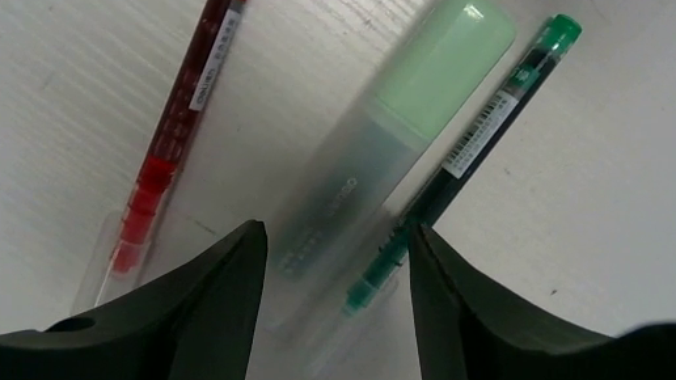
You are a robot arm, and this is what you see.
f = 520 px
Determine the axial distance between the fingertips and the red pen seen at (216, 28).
4.1 cm ahead.

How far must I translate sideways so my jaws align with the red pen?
Just about 3.3 cm to the left.

